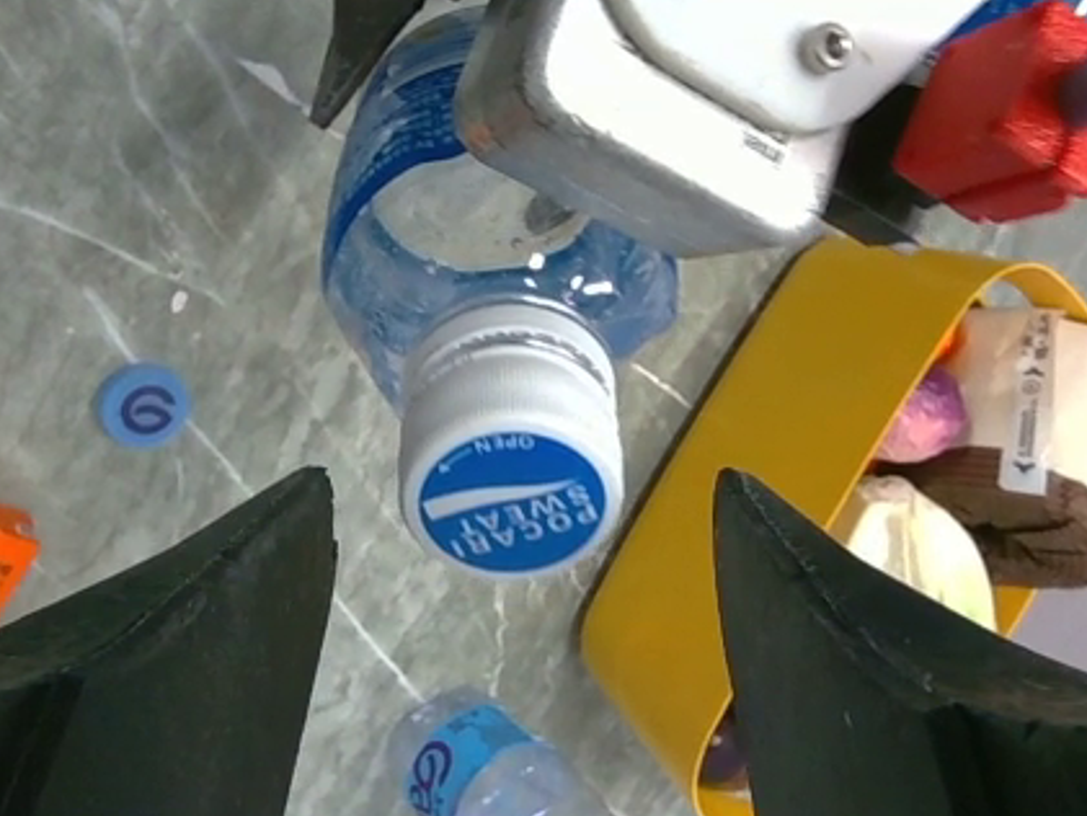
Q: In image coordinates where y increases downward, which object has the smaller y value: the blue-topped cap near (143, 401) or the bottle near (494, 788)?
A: the blue-topped cap
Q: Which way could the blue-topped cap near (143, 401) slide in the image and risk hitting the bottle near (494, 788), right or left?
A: right
